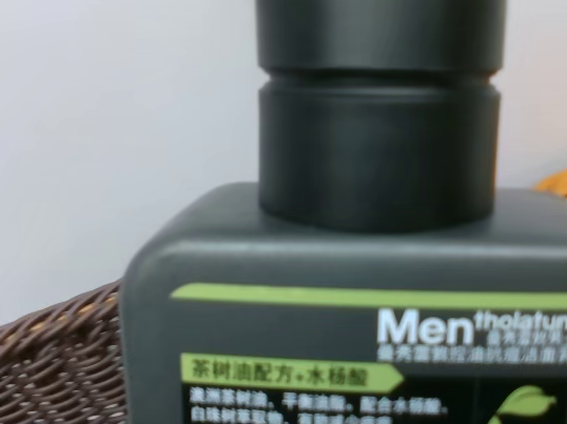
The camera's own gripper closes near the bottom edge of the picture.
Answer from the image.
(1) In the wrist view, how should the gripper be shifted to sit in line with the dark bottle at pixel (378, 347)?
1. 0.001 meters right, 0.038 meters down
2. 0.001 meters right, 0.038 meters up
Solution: 2.
